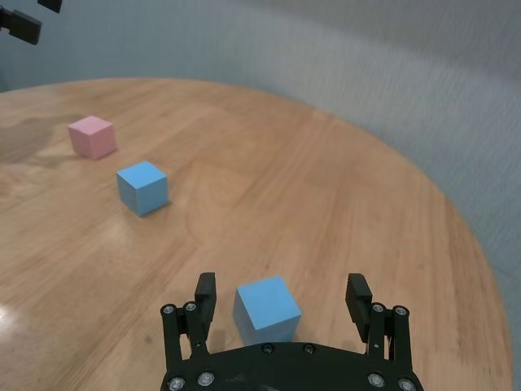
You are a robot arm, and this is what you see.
Is the pink cube at (x=93, y=138) small enough across to fit a 1.9 centimetres opening?

no

the blue block at (x=142, y=183) or the pink cube at (x=93, y=138) nearer to camera

blue block

Set the gripper width for the blue block at (x=142, y=183): how wide is it? Give it in cm. Leave out the unit.

4.2

How far is the blue block at (x=142, y=183) away from the pink cube at (x=93, y=138)? Give it in cm. Leave out the unit.

9.9

